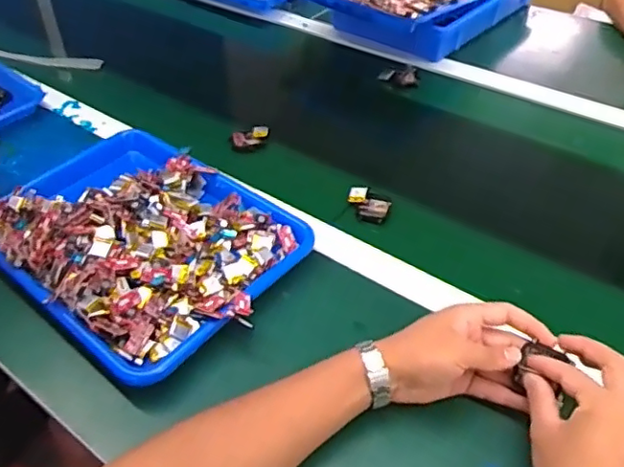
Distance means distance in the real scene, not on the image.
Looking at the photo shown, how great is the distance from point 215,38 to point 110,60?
192mm

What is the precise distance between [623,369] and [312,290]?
0.904 ft

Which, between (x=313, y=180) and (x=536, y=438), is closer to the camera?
(x=536, y=438)

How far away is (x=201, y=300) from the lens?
550 mm

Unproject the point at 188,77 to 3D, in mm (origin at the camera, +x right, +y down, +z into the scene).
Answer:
(-193, -245, 906)

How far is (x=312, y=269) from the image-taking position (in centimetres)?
60.1

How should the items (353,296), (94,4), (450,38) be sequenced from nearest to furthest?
(353,296) < (450,38) < (94,4)

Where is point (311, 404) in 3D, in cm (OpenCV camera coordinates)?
(-0.1, 13.1, 45.3)

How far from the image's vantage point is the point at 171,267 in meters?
0.57

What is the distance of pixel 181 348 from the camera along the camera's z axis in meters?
0.52

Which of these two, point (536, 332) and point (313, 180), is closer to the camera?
point (536, 332)

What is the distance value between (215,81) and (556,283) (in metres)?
0.61

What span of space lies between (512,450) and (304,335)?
0.20 m

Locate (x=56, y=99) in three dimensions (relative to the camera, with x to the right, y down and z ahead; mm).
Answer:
(-380, -200, 853)

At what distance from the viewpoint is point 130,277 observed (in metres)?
0.57

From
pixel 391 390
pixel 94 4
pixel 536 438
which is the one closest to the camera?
pixel 536 438

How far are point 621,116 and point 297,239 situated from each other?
580 mm

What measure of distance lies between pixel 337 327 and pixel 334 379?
119 mm

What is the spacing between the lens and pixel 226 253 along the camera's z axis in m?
0.61

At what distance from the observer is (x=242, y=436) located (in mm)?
432

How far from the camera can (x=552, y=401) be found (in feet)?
1.46

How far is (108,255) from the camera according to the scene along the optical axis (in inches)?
22.26

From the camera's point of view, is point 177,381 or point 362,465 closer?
point 362,465
